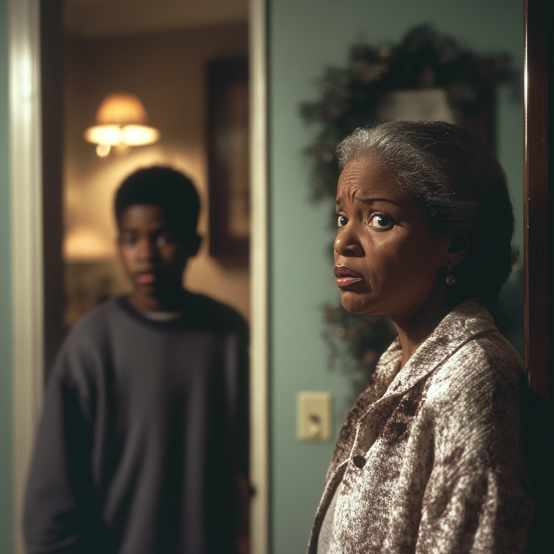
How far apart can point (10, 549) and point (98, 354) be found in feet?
2.02

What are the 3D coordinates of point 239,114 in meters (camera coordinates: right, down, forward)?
(-0.09, -0.39, 1.15)

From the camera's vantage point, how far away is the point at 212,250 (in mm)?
1169

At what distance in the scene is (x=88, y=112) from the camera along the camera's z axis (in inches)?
48.0

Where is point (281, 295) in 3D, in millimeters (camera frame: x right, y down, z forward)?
(10, 46, 1168)

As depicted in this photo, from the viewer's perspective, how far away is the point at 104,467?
3.87ft

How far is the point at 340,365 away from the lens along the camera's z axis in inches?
44.9

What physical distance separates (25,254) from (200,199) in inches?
20.6

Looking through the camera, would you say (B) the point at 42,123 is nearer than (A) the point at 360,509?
No

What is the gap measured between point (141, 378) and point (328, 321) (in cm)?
48

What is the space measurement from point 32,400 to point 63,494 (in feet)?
0.85

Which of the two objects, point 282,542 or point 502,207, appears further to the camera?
point 282,542

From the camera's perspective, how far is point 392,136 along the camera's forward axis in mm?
652

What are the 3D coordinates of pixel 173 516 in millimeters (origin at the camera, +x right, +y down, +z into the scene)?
(-251, 581, 1156)

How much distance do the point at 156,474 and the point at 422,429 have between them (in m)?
0.80

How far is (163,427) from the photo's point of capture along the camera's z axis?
116 cm

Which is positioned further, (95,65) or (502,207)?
(95,65)

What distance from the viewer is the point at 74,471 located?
1.19 m

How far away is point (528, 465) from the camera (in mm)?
558

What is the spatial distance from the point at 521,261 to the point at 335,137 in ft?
1.62

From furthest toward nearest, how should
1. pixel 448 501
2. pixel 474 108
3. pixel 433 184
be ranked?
1. pixel 474 108
2. pixel 433 184
3. pixel 448 501

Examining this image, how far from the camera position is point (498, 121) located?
108cm

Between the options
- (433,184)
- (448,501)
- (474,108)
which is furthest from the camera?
(474,108)
